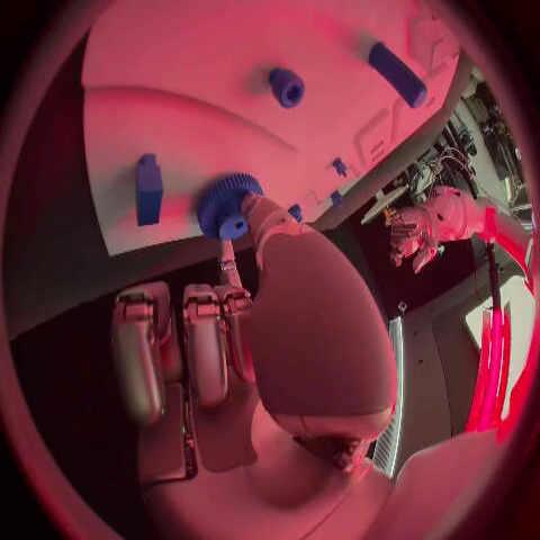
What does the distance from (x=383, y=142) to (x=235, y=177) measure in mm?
218

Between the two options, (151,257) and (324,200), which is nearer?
(151,257)

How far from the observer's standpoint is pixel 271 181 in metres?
0.143

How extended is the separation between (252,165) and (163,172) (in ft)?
0.220

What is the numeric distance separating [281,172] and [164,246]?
0.455 ft

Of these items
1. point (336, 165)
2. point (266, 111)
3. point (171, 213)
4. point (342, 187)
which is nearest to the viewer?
point (266, 111)

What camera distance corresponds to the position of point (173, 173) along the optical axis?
7.9cm

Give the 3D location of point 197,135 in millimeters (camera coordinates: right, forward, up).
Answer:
(-38, 67, 60)

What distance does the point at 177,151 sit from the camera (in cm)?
6.8

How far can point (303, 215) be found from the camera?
0.278 metres

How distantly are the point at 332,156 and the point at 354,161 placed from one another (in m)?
0.070

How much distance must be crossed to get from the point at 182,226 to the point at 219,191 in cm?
5.1

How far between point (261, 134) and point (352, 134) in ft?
0.381

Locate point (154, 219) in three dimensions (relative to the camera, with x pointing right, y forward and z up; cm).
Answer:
(-6.1, 6.8, 2.2)

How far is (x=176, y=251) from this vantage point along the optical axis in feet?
0.541

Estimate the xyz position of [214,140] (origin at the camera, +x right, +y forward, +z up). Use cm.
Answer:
(-3.1, 7.6, 6.2)

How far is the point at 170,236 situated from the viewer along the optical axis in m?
0.130

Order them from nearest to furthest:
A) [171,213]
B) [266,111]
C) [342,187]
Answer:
1. [266,111]
2. [171,213]
3. [342,187]

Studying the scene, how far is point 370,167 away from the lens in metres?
0.228

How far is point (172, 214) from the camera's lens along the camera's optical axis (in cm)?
10.8

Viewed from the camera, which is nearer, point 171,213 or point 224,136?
point 224,136

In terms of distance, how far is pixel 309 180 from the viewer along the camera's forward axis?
0.178 m

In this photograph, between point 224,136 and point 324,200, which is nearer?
point 224,136
